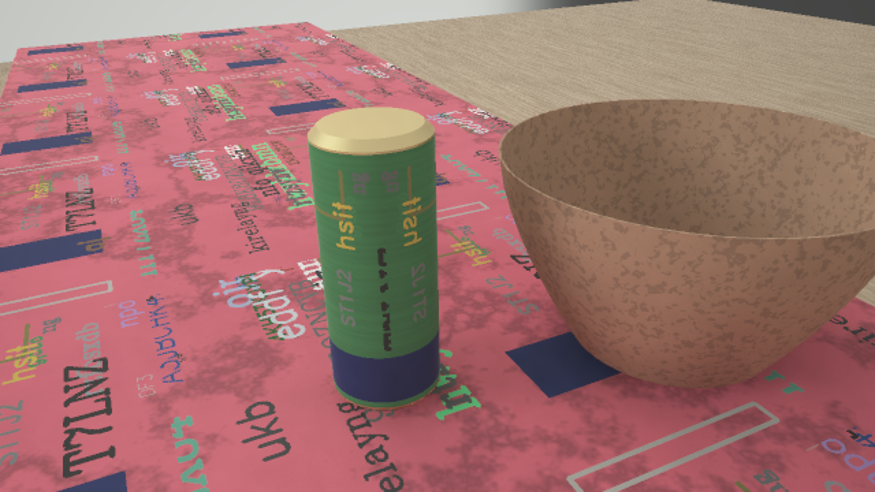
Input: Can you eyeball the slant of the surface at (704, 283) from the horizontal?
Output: 74 degrees
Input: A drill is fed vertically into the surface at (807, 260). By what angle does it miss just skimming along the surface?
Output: 9 degrees
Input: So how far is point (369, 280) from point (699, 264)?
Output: 13.2 centimeters
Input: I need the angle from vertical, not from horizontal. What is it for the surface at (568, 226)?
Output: 9 degrees
